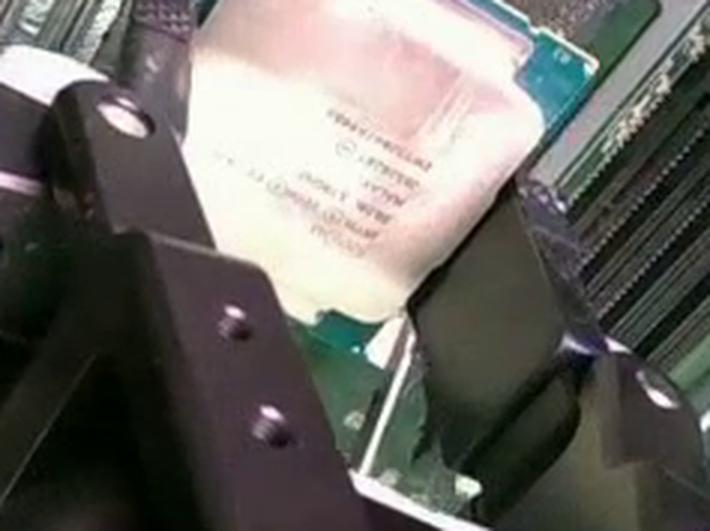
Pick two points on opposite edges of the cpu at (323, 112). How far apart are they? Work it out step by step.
Real size: about 4.2 cm
Edges: (194, 33), (483, 210)
Apparent size = sqrt((483 - 194)^2 + (210 - 33)^2) = 339 px
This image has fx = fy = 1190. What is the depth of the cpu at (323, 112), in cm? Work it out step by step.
Depth = focal length * real size / apparent size = 1190 * 4.2 / 339 = 14.7 cm
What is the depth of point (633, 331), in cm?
22.0
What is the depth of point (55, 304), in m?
0.110
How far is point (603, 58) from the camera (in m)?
0.191
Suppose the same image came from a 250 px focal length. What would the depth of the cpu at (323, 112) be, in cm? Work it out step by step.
Depth = focal length * real size / apparent size = 250 * 4.2 / 339 = 3.1 cm
